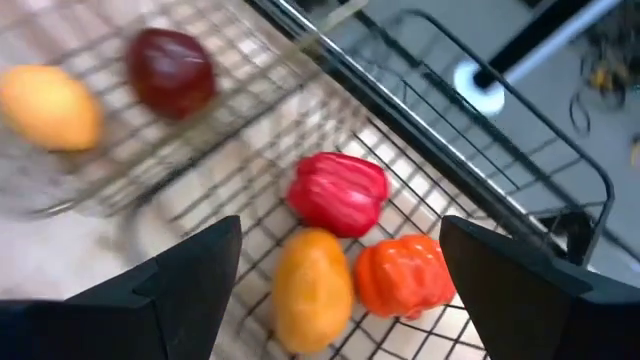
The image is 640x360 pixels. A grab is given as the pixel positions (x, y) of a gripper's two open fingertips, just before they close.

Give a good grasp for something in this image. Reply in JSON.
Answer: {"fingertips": [[117, 89], [221, 66]]}

